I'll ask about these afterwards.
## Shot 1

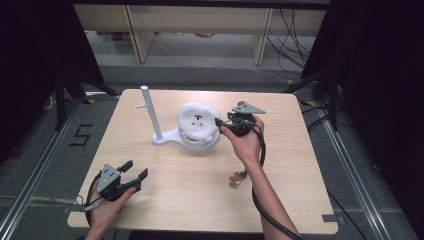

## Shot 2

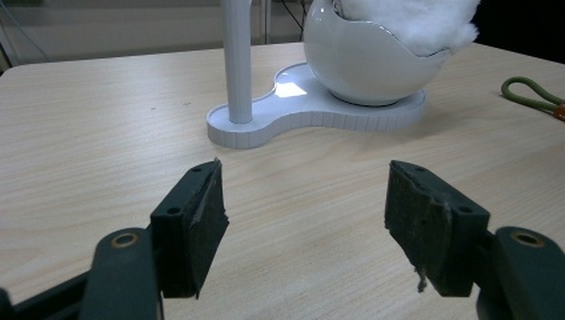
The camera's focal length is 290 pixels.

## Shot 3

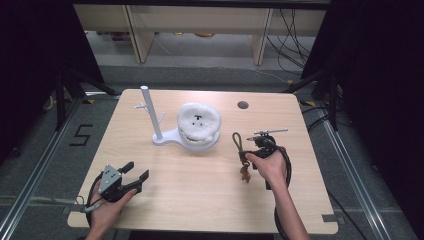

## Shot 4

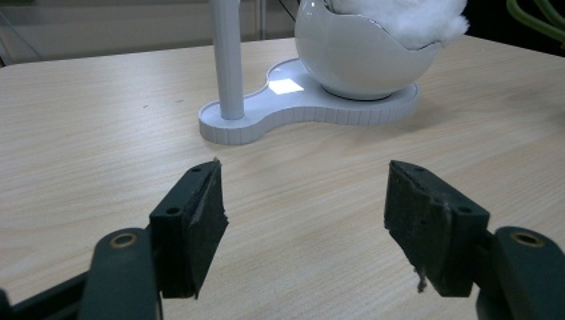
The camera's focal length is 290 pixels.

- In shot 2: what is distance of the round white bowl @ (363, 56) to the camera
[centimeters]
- 22.8 cm
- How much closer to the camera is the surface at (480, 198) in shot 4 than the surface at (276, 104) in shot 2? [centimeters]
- 8.3 cm
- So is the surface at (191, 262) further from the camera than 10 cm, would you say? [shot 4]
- No
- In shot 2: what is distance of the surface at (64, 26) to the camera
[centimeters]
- 122.1 cm
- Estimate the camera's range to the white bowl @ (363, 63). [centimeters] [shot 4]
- 23.2 cm
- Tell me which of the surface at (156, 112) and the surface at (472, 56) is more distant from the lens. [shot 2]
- The surface at (472, 56)
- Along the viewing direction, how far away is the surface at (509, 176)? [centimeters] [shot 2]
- 21.5 cm
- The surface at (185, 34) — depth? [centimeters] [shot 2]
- 141.6 cm
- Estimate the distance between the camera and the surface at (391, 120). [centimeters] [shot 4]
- 27.2 cm
